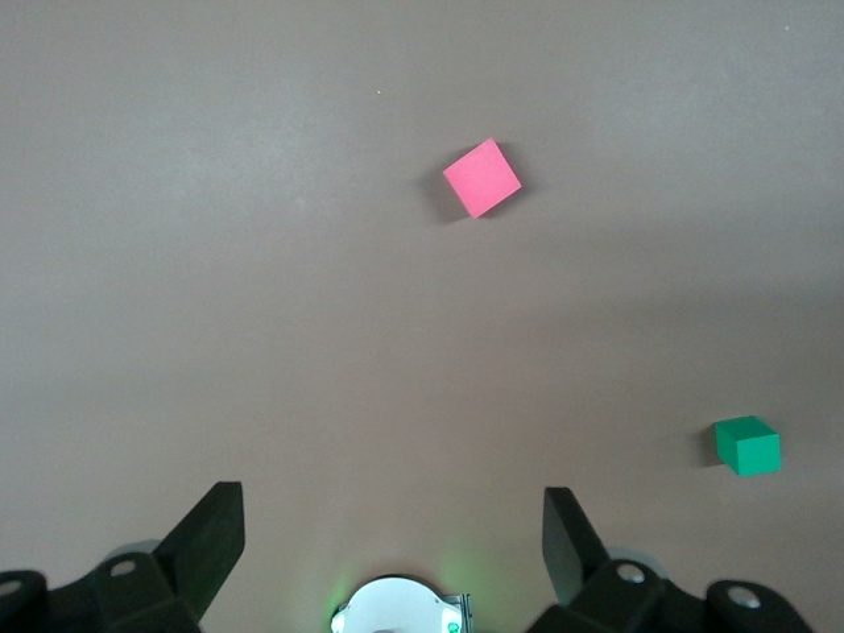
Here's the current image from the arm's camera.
1. Turn the image a quarter turn counterclockwise. Which of the green cube at (748, 442) or the pink cube at (482, 178) would then be further left?
the pink cube
2. If a laser pointer held at the green cube at (748, 442) put its dot on the pink cube at (482, 178), in which direction across the image was it shining, left or right?
left
3. Should the camera swing left or right to carry the green cube at (748, 442) away from the centre of the view?
left
